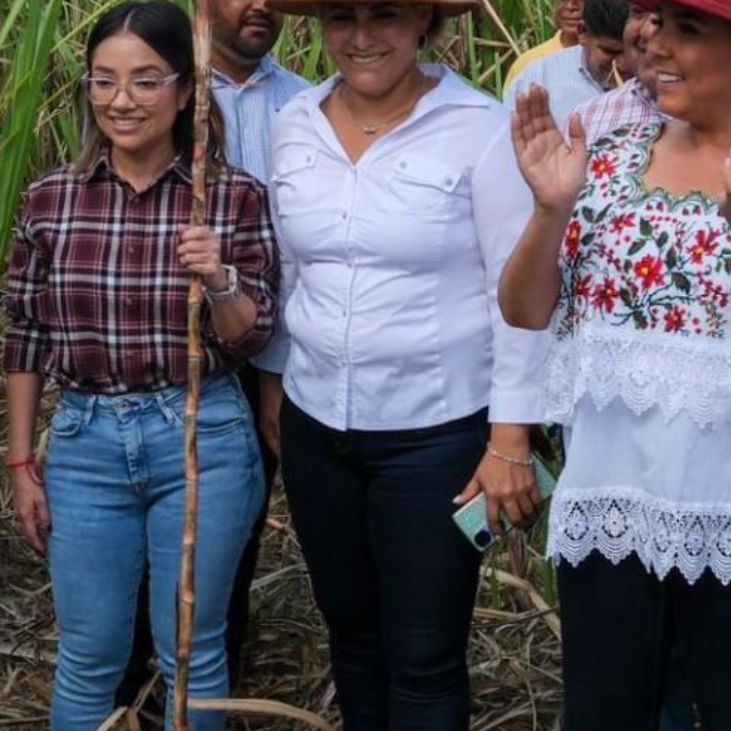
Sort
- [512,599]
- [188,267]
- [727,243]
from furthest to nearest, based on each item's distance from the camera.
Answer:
[512,599] > [188,267] > [727,243]

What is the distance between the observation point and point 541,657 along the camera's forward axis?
4007mm

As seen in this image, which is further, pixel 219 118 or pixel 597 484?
pixel 219 118

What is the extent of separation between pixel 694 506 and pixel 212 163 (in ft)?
3.60

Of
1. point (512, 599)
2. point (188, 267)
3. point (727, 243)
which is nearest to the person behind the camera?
point (727, 243)

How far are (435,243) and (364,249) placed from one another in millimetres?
117

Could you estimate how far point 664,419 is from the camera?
2.22m

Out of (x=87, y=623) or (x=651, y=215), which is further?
(x=87, y=623)

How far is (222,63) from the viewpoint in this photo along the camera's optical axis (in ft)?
11.5

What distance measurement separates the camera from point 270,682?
3889mm

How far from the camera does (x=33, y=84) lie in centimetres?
330

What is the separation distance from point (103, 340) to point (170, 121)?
0.39 m

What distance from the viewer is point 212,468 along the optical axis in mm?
2862

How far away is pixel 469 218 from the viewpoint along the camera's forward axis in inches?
107

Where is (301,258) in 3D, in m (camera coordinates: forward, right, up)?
(2.84, -0.11, 0.18)

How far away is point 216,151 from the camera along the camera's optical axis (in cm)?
292

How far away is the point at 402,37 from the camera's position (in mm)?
2759

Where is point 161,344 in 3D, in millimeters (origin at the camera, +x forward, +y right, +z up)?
(2817, -340, 35)

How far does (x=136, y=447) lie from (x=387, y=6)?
0.83 meters

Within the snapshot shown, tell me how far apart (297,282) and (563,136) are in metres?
0.72

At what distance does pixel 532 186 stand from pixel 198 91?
61cm

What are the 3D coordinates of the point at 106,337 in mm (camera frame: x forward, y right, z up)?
(2822, -433, 47)

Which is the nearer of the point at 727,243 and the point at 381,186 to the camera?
the point at 727,243
